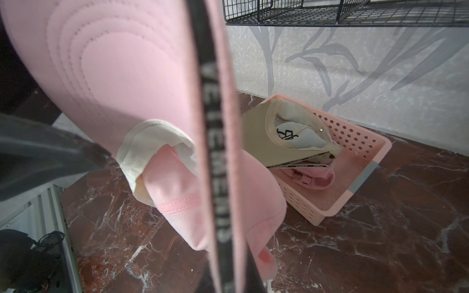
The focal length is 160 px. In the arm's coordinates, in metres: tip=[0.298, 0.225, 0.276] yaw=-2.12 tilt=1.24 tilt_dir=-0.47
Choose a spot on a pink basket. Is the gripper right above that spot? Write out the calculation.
Pink basket: at (367, 147)
Going straight down, the gripper lands at: (263, 292)
Gap right in the image ≈ 0.258 m
Gap up in the image ≈ 0.224 m
Image right, in the arm's axes = (cos(yaw), sin(yaw)) = (cos(-2.12), sin(-2.12)) = (-0.522, -0.853)
Image up, in the arm's axes = (-sin(yaw), cos(yaw)) = (0.853, -0.522)
Move = gap right × image right + gap up × image up = 0.258 × (-0.522, -0.853) + 0.224 × (0.853, -0.522) = (0.056, -0.337) m
Target = tip + move = (0.298, 0.225) + (0.056, -0.337) = (0.354, -0.112) m
Distance to move = √(0.056² + (-0.337)²) = 0.342 m
Lined up (within 0.02 m)? 0.342 ≥ 0.02, so no
